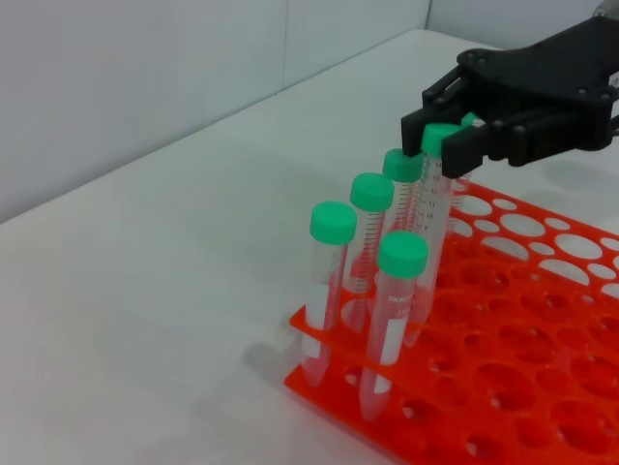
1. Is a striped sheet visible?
No.
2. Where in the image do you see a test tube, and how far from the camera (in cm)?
<432, 228>, 30 cm
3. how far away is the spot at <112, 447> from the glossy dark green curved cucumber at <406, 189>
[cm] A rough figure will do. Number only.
Can't see any glossy dark green curved cucumber.
